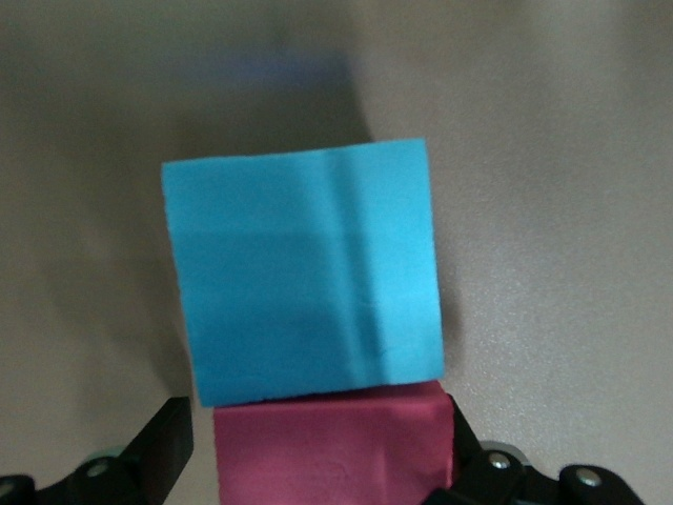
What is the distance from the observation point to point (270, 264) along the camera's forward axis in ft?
0.310

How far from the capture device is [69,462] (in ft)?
0.575

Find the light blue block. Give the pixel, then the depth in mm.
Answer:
[305,279], 95 mm

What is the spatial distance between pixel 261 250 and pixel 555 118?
0.119 m

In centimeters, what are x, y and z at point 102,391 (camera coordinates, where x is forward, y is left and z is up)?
(17.1, 10.0, -5.8)

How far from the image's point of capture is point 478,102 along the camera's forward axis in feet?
0.481

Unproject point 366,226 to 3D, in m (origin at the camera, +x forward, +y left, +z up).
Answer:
(0.093, -0.006, 0.006)

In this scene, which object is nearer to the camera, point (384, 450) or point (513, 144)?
point (384, 450)

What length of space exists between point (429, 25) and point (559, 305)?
114 mm

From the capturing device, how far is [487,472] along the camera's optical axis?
0.100 m

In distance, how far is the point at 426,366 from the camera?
9.7 centimetres

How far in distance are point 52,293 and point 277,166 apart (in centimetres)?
13.3

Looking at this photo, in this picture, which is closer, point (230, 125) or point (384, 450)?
point (384, 450)

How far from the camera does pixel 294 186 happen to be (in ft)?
0.304

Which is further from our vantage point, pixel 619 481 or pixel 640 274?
pixel 640 274

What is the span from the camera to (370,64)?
0.147m

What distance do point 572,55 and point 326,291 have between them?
0.126 meters

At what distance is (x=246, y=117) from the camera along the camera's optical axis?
0.499 ft

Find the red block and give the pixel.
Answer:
[335,447]
